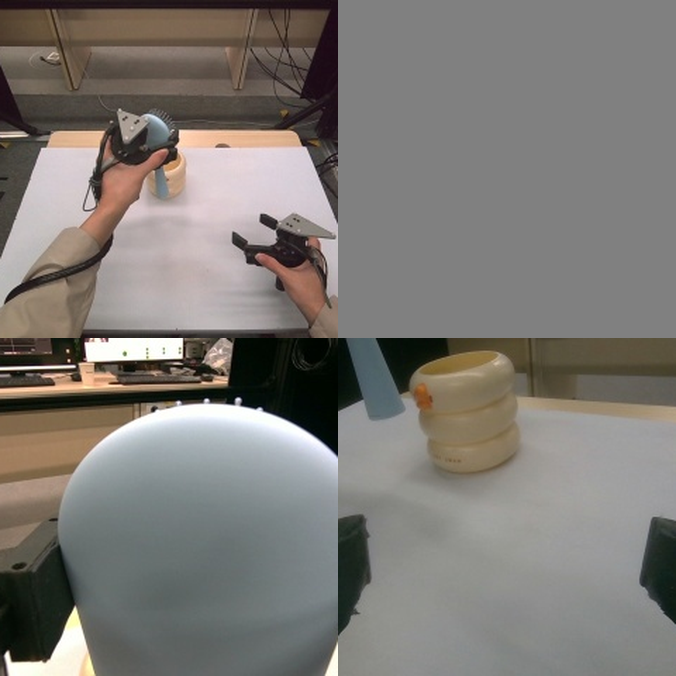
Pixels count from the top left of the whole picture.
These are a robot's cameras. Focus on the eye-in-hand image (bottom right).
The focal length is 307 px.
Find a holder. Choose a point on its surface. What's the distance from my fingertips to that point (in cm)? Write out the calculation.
Where the fingertips would meet: pixel (499, 530), depth ≈ 11.2 cm
Holder: pixel (471, 413), depth ≈ 27.8 cm
Ahead = object depth - fingertip depth = 27.8 - 11.2 = 16.6 cm
Right of the fingertips ≈ -1.3 cm
Down from the fingertips ≈ -9.4 cm
Straight-line distance = √(ahead² + right² + down²) = √(16.6² + (-1.3)² + (-9.4)²) = 19.1 cm
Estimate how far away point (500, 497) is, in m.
0.279
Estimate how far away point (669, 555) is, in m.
0.081
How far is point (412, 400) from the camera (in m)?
0.548
